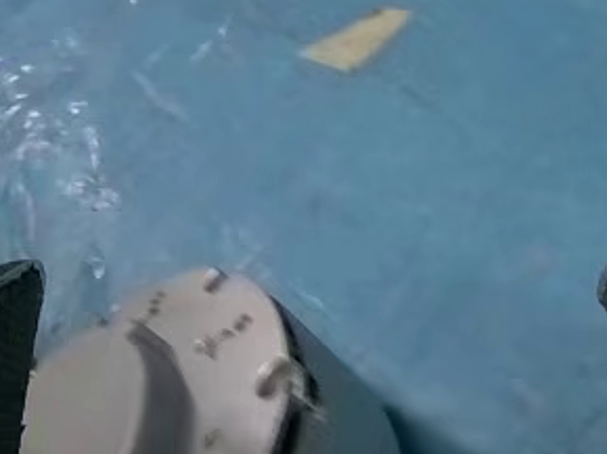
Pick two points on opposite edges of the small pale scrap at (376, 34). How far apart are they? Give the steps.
Real size: about 2.9 cm
Edge pixels: (319, 64), (411, 16)
Size in the image = sqrt((411 - 319)^2 + (64 - 16)^2) = 104 px
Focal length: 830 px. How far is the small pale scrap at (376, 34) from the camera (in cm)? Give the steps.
Depth = focal length * real size / size in the image = 830 * 2.9 / 104 = 23.1 cm
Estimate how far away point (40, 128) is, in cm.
31.1
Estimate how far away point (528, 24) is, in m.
0.197
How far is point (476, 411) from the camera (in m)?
0.143
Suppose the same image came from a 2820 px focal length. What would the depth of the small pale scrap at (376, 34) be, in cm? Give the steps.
Depth = focal length * real size / size in the image = 2820 * 2.9 / 104 = 78.6 cm
